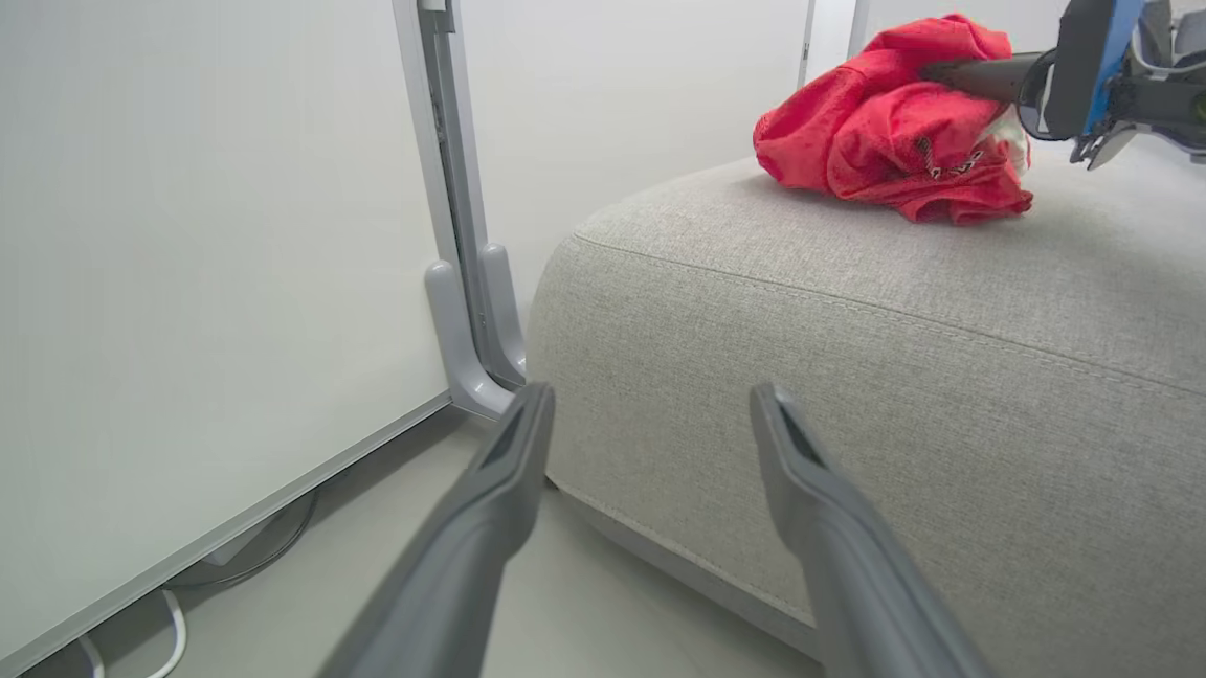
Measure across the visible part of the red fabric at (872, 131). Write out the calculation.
Actual size ≈ 15.1 cm
Edge pixels: (755, 148), (1002, 113)
Apparent size = √((1002 - 755)² + (148 - 113)²) = 249 px
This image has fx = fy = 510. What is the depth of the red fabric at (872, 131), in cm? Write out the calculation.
Distance = focal length × actual size / apparent size = 510 × 15.1 / 249 = 30.9 cm
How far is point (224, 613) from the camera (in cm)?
46.5
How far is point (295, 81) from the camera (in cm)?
41.4
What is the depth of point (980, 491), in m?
0.247
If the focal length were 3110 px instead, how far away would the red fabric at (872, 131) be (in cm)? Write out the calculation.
Distance = focal length × actual size / apparent size = 3110 × 15.1 / 249 = 188.6 cm
